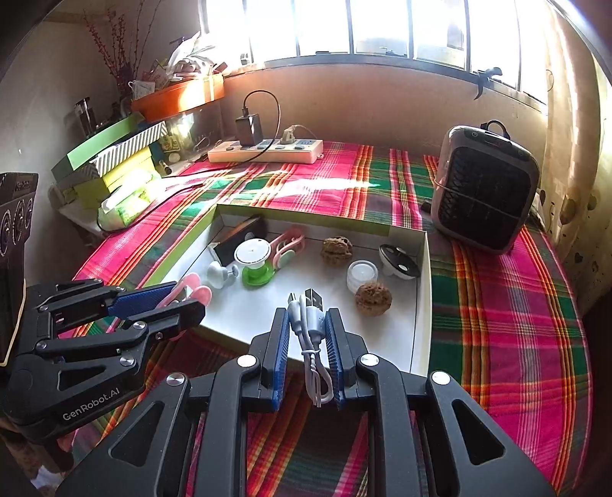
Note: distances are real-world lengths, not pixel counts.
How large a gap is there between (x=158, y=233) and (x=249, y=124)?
11.02 inches

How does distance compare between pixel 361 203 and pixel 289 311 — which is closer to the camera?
pixel 289 311

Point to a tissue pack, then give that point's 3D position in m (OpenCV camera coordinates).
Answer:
(126, 199), at (-0.320, -0.103, 0.325)

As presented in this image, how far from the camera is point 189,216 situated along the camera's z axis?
323mm

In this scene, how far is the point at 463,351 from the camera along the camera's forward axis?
152 millimetres

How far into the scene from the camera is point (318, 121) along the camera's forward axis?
1.741ft

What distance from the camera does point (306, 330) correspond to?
0.360 feet

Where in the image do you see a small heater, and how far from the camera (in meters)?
[484,191], 0.181 meters

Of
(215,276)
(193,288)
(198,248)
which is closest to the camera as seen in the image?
(193,288)

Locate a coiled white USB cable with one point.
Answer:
(312, 325)

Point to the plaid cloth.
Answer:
(516, 306)

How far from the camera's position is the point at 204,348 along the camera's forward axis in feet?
0.58

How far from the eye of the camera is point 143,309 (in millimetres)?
130

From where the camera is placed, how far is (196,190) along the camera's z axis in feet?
1.27

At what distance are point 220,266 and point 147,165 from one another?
1.447ft

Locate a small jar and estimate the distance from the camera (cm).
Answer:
(362, 273), 19.9 cm

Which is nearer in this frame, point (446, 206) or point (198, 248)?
point (446, 206)

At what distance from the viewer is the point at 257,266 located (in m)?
0.21

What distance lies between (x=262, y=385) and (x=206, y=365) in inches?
4.87

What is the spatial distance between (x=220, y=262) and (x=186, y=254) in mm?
46

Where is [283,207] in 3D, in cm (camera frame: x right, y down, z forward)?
(-2.8, -6.6, 31.2)

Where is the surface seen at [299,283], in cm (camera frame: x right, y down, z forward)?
(-0.5, 2.6, 21.8)
